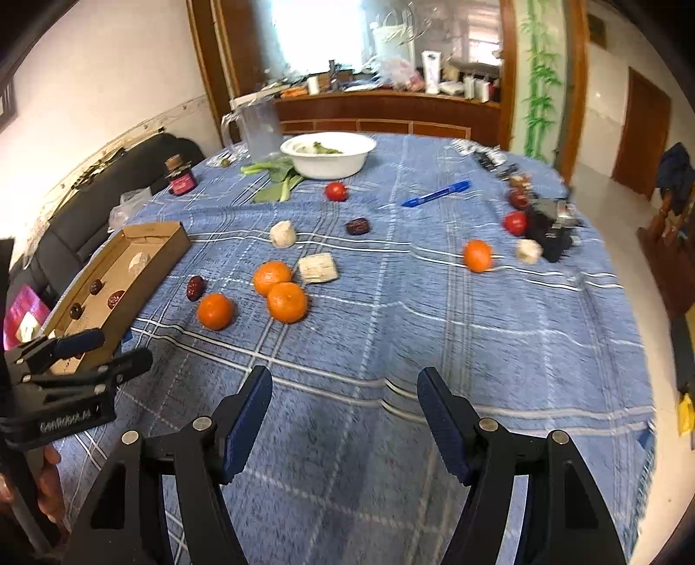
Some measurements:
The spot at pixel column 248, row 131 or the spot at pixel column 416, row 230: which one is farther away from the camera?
The spot at pixel column 248, row 131 is deeper.
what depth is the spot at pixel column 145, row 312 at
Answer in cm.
Roughly 25.5cm from the viewpoint.
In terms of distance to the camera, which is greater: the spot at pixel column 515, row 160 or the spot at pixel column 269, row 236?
That would be the spot at pixel column 515, row 160.
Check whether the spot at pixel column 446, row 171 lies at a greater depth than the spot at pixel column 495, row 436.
yes
